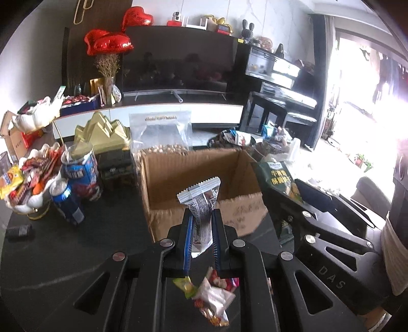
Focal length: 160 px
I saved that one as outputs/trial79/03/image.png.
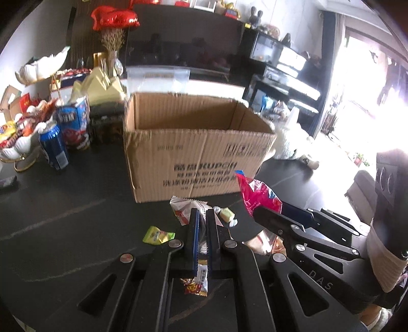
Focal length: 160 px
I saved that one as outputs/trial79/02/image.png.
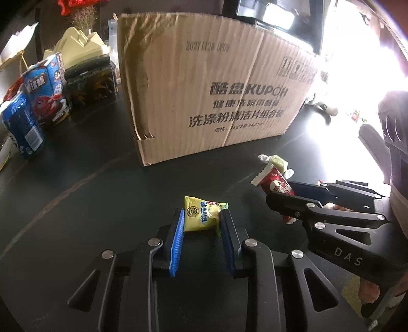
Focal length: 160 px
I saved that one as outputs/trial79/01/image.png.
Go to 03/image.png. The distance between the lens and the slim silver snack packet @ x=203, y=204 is 116 millimetres.
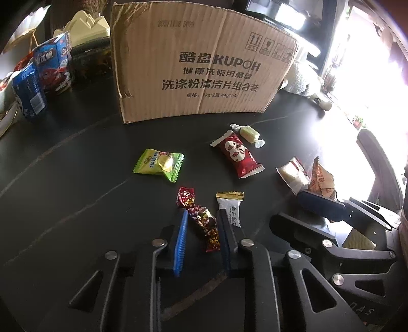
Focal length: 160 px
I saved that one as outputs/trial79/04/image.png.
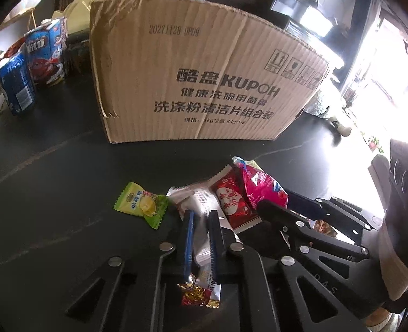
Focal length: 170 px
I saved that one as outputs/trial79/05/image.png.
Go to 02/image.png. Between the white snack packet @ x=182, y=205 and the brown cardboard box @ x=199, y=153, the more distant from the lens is the brown cardboard box.
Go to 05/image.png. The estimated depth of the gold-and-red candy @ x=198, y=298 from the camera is 102 millimetres.
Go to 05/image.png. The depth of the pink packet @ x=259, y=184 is 141 millimetres.
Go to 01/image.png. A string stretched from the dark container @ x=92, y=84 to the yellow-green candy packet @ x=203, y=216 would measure 309 millimetres.
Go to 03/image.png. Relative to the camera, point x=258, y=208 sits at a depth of 258 millimetres.
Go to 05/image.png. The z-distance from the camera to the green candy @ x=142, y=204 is 132 millimetres.
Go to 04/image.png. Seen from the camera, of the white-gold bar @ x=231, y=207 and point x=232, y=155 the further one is point x=232, y=155.
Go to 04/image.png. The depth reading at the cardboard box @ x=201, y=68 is 144 millimetres.
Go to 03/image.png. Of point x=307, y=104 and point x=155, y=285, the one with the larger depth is point x=307, y=104.
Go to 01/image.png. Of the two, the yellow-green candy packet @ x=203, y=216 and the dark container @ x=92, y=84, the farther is the dark container.
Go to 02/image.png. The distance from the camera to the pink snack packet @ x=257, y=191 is 145 millimetres.
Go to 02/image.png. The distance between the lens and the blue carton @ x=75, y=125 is 271 millimetres.
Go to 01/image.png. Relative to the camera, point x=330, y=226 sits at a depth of 64 millimetres.
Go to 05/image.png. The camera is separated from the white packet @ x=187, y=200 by 121 millimetres.
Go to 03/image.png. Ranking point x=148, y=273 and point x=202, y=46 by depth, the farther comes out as point x=202, y=46.
